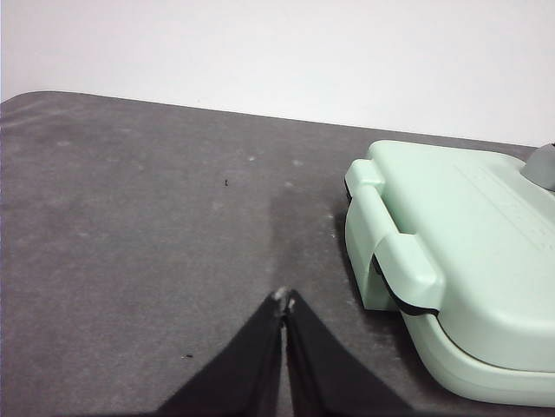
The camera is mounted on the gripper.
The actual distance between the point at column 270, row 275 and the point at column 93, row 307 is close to 0.134 metres.
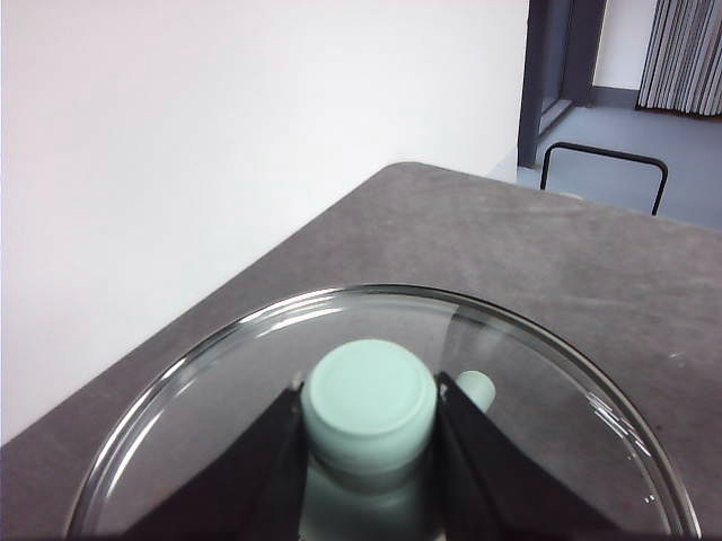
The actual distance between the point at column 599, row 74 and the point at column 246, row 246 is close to 3.030 metres.
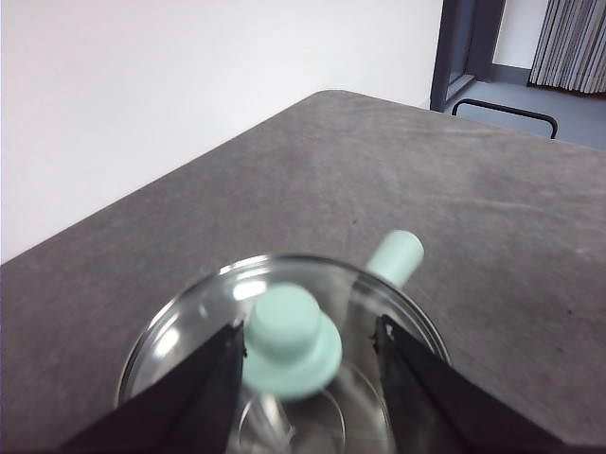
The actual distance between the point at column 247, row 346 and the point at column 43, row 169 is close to 0.420 metres.
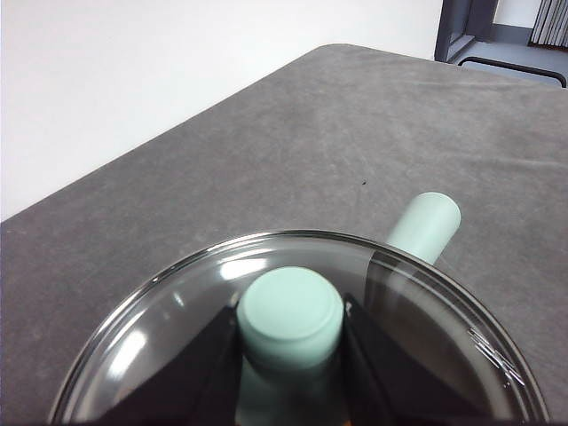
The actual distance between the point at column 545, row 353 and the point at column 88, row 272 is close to 0.384 metres.
